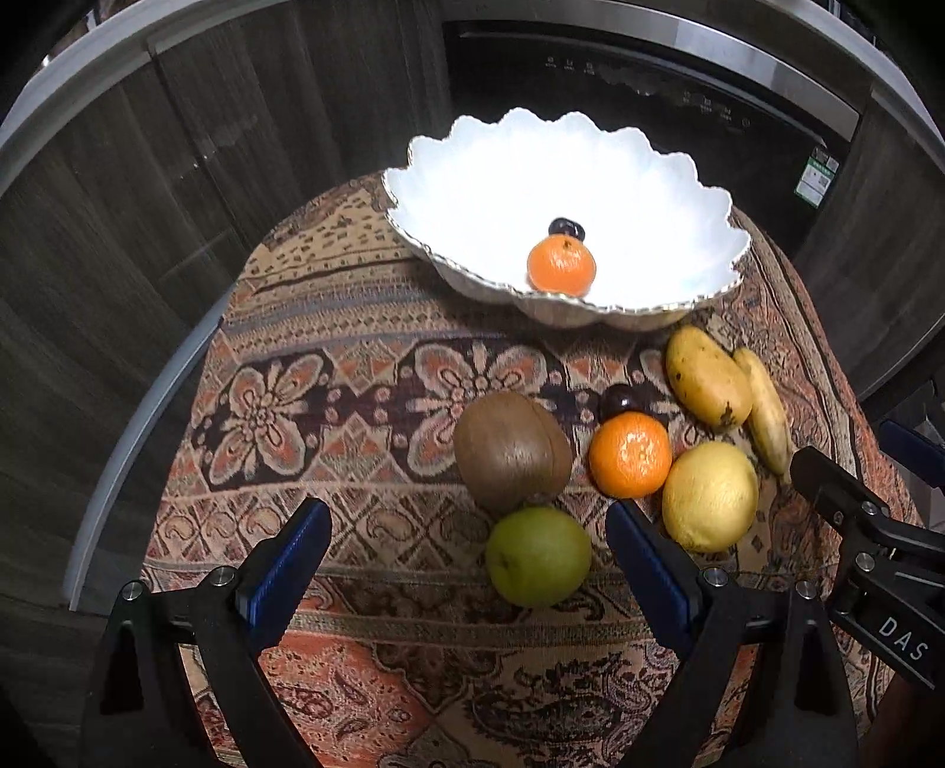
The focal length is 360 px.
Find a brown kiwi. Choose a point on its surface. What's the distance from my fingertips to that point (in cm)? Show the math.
Where the fingertips would meet: at (468, 496), depth: about 13.1 cm
Brown kiwi: at (510, 446), depth: about 15.9 cm
Forward = object depth - fingertip depth = 15.9 - 13.1 = 2.8 cm
Right of the fingertips: about 1.8 cm
Down from the fingertips: about -1.5 cm
Total distance = sqrt(forward^2 + right^2 + down^2) = sqrt(2.8^2 + 1.8^2 + (-1.5)^2) = 3.7 cm
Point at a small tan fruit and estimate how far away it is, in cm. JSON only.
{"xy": [707, 382], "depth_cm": 18.1}
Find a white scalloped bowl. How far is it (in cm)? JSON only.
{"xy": [473, 198], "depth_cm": 28.5}
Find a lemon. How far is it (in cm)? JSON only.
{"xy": [710, 491], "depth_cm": 13.8}
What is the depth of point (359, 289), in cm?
26.3
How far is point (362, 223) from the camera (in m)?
0.31
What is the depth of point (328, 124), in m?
0.34
